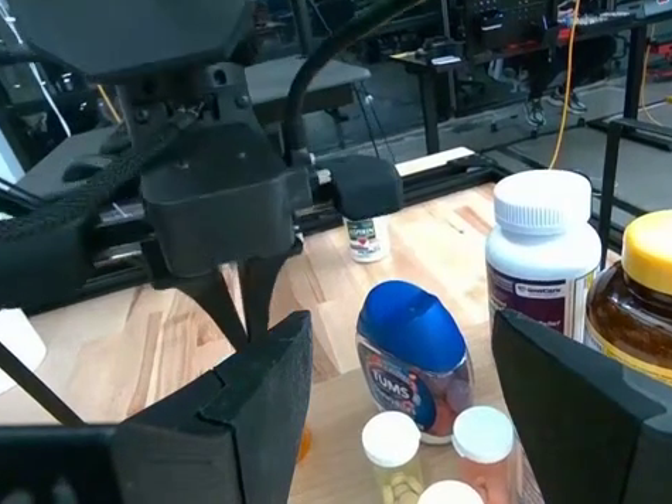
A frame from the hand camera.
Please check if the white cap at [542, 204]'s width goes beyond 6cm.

no

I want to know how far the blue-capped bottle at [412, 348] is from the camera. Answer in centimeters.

That's 23.1cm.

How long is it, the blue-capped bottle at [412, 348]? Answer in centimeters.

Around 9.4cm long.

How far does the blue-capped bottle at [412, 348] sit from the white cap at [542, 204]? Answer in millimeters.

They're about 100mm apart.

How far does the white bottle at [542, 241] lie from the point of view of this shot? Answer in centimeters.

24.2cm or so.

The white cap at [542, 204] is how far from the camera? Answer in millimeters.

Close to 235mm.

